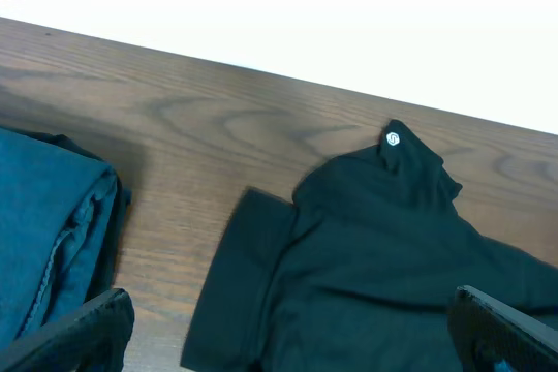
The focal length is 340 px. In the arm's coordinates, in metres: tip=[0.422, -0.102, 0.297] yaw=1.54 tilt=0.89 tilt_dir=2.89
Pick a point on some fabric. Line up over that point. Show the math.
Fabric: at (343, 265)
Spot straight below the gripper: (219, 323)
Offset right in the image ~ 0.148 m
Offset up in the image ~ 0.070 m
Image right, in the arm's axes = (cos(yaw), sin(yaw)) = (cos(1.54), sin(1.54)) = (0.031, 1.000)
Image up, in the arm's axes = (-sin(yaw), cos(yaw)) = (-1.000, 0.031)
Move = offset right * image right + offset up * image up = 0.148 * (0.031, 1.000) + 0.070 * (-1.000, 0.031) = (-0.065, 0.150) m
Target = tip + move = (0.422, -0.102) + (-0.065, 0.150) = (0.357, 0.048) m
Length of the move = sqrt((-0.065)**2 + 0.150**2) = 0.163 m
Lined up before moving (within 0.02 m)? 0.163 >= 0.02, so no
